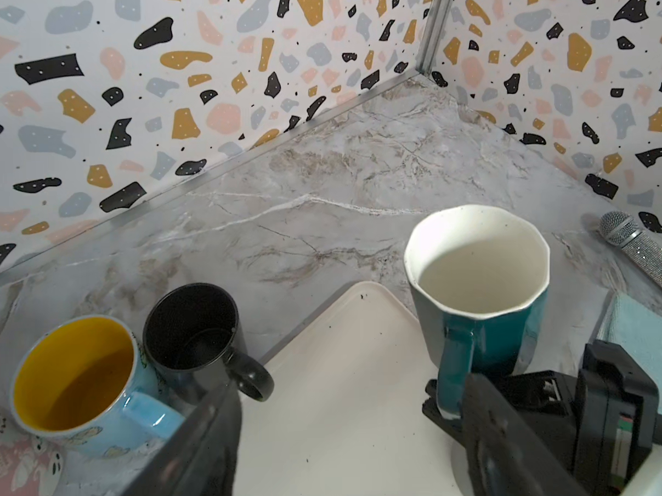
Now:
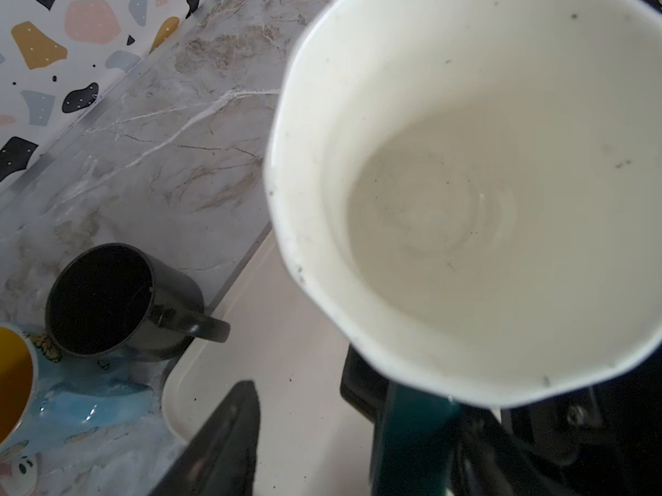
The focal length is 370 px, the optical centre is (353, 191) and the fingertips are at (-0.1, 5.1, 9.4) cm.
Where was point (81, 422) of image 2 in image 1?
[149, 426]
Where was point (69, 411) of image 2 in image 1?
[144, 413]
